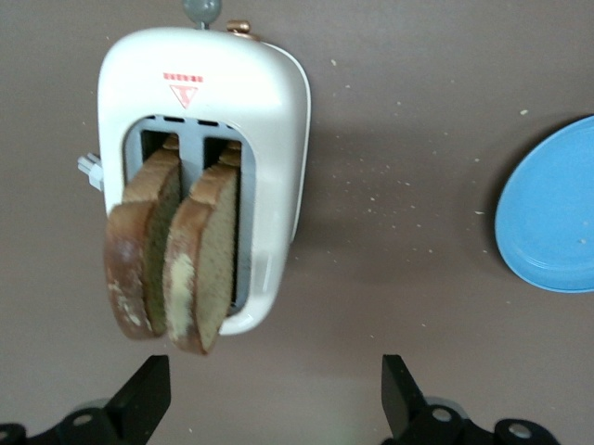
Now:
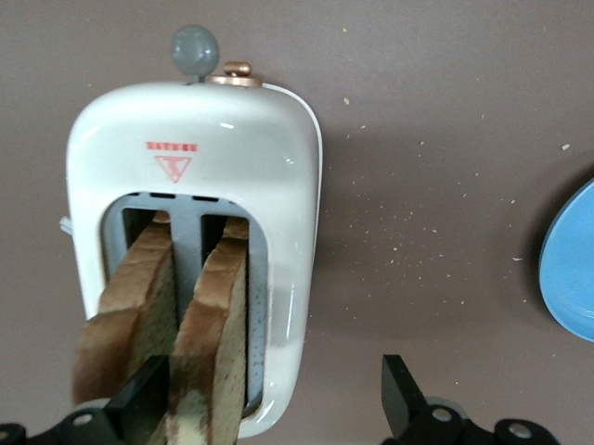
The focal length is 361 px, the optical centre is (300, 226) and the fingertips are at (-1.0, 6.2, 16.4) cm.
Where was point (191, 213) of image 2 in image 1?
[196, 136]
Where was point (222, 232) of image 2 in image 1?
[218, 158]
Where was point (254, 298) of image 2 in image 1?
[243, 210]
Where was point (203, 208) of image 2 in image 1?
[206, 131]
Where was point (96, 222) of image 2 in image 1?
[120, 140]
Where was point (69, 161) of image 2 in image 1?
[99, 87]
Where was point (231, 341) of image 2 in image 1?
[217, 234]
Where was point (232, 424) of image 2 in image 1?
[216, 308]
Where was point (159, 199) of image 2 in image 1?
[170, 123]
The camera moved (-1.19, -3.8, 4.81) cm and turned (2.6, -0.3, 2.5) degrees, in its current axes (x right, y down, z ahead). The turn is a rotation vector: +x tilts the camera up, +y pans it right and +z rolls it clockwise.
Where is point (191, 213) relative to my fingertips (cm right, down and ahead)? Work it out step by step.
Match in image 1: (196, 136)
Lens distortion: small
Corrected for the turn = (196, 136) rotated by (-2.6, 0.3, -2.5) degrees = (196, 158)
Parallax in y = 158 - 213 = -55 px
Pixels from centre = 158 - 226 = -68 px
Depth = (focal length * move down - pixels from centre * move ahead) / parallax = (361 * (-3.8) - (-68) * 4.81) / (-55) = (-1371.8 - (-327.08)) / (-55) = -1044.72 / (-55) = 19.0 cm
Right of the camera = (x - centre x) * depth / focal length = (191 - 300) * 19.0 / 361 = -5.7 cm
Down from the camera = (y - centre y) * depth / focal length = (213 - 226) * 19.0 / 361 = -0.7 cm
From the fingertips = (right, down, depth) - fingertips = (-5.7, -0.7, 19.0) - (-1.0, 6.2, 16.4) = (-4.7, -6.9, 2.6) cm
Between the fingers? no
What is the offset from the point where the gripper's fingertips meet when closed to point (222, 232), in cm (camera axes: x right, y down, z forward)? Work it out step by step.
Match in image 1: (218, 158)
Lens distortion: small
Corrected for the turn = (218, 158) rotated by (-2.6, 0.3, -2.5) degrees = (218, 178)
Parallax in y = 178 - 232 = -54 px
Pixels from centre = 178 - 226 = -48 px
Depth = (focal length * move down - pixels from centre * move ahead) / parallax = (361 * (-3.8) - (-48) * 4.81) / (-54) = (-1371.8 - (-230.88)) / (-54) = -1140.92 / (-54) = 21.1 cm
Right of the camera = (x - centre x) * depth / focal length = (222 - 300) * 21.1 / 361 = -4.6 cm
Down from the camera = (y - centre y) * depth / focal length = (232 - 226) * 21.1 / 361 = 0.4 cm
From the fingertips = (right, down, depth) - fingertips = (-4.6, 0.4, 21.1) - (-1.0, 6.2, 16.4) = (-3.6, -5.8, 4.7) cm
Between the fingers? no
